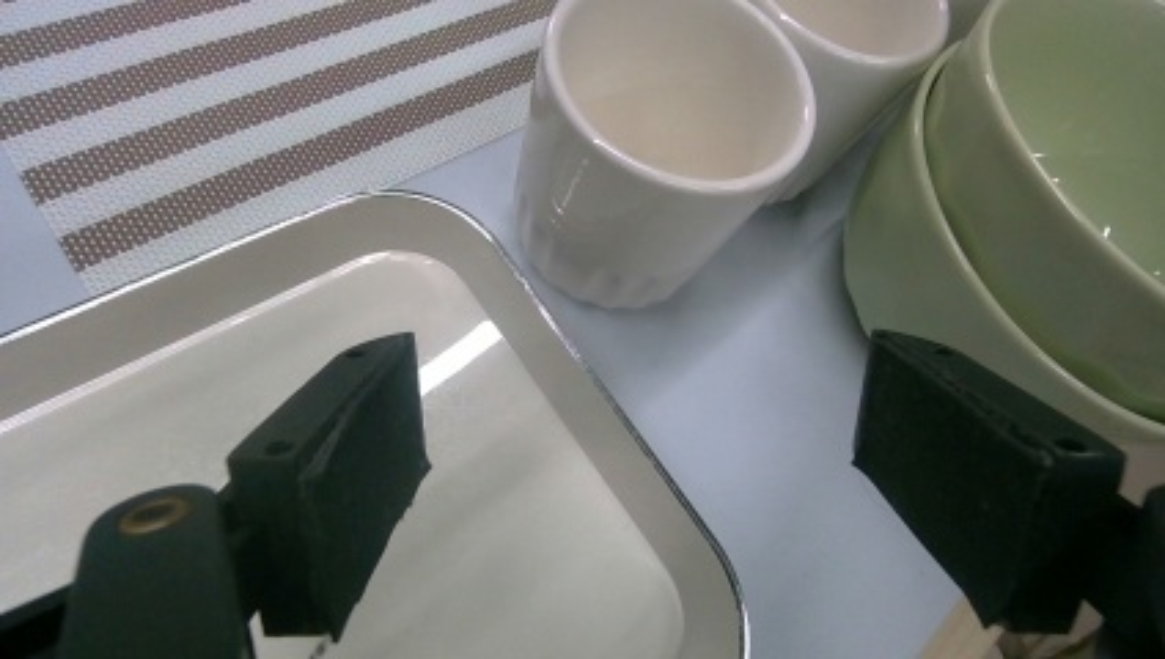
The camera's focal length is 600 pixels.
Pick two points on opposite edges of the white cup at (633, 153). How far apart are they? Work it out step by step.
Real size ≈ 6.4 cm
Edge pixels: (523, 153), (800, 153)
Apparent size = 800 − 523 = 277 px
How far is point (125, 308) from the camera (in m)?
0.13
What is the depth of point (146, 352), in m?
0.14
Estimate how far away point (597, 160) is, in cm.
12.2
